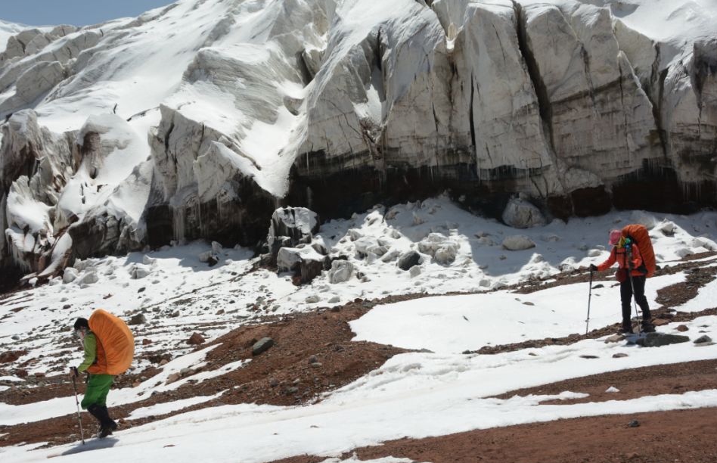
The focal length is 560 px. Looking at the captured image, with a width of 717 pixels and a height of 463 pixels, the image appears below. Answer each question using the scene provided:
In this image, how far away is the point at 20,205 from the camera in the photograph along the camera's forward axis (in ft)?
113

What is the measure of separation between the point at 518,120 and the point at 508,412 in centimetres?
1831

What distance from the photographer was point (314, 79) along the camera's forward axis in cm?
3376

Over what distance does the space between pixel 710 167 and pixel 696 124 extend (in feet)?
5.31

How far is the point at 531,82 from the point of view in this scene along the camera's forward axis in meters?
22.6

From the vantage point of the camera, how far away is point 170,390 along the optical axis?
10732 mm

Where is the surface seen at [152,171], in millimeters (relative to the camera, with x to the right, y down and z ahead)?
(-12184, -3550, 32868)

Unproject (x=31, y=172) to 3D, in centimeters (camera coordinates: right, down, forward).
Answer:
(-2142, -388, 3625)

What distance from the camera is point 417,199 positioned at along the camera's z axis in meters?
25.4

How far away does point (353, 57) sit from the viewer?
93.7 feet

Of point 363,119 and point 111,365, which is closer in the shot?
point 111,365

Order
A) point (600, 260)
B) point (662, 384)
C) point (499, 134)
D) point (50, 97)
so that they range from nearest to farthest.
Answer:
point (662, 384) → point (600, 260) → point (499, 134) → point (50, 97)

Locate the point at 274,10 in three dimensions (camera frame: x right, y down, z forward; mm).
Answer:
(-6459, -16909, 42881)

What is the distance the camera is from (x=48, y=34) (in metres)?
64.3

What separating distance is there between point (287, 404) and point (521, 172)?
1701cm

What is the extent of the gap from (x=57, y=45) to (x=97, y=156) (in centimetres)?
3034

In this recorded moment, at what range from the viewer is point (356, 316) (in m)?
13.0

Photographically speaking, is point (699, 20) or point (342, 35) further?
point (342, 35)

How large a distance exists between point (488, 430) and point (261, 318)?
1304 cm

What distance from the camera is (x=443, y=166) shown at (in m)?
25.2

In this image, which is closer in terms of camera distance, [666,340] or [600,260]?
[666,340]

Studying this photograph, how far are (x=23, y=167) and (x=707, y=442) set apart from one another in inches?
1617

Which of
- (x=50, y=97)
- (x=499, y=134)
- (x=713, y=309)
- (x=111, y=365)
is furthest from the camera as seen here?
(x=50, y=97)
